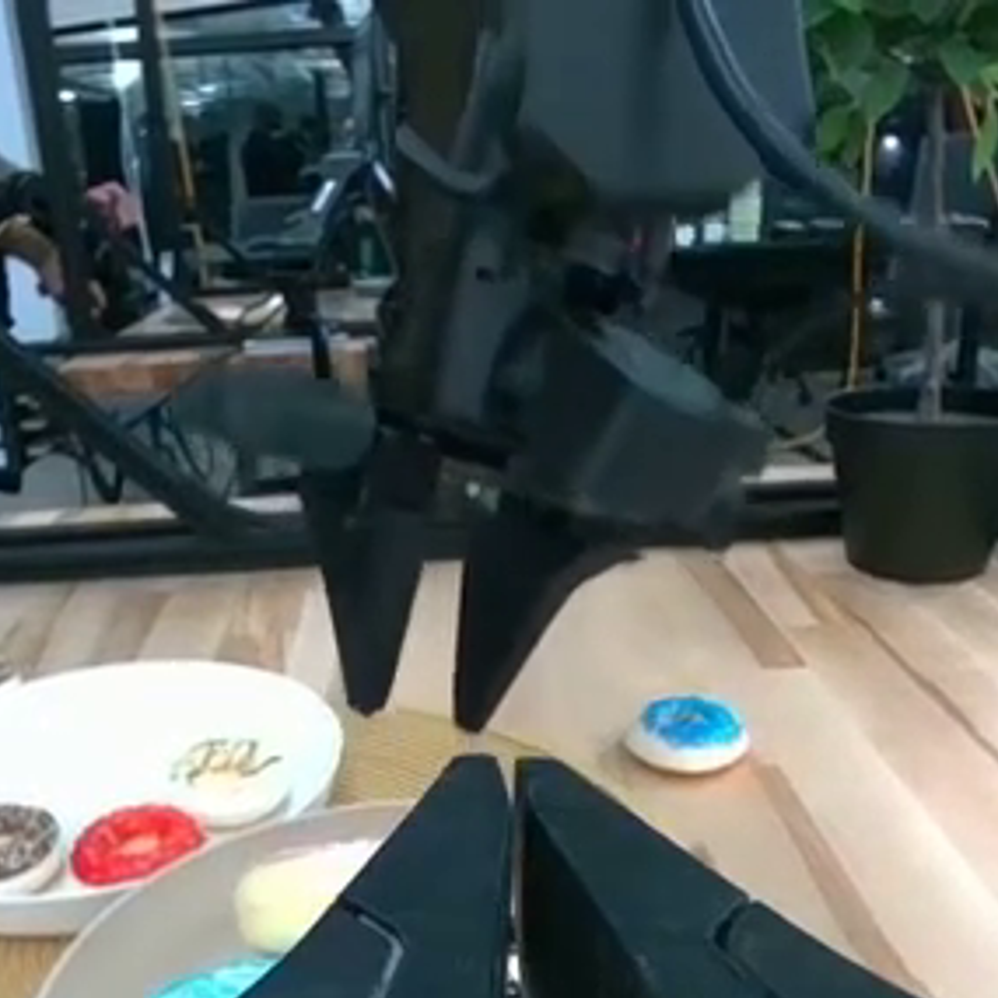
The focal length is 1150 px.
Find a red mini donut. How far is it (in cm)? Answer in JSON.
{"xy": [138, 838], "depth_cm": 40.9}
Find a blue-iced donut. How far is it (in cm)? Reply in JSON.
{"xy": [691, 740], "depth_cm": 47.5}
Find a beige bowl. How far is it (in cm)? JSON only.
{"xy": [162, 933], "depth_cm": 35.1}
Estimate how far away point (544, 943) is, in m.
0.088
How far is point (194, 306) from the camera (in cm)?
200.3
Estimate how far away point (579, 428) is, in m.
0.293
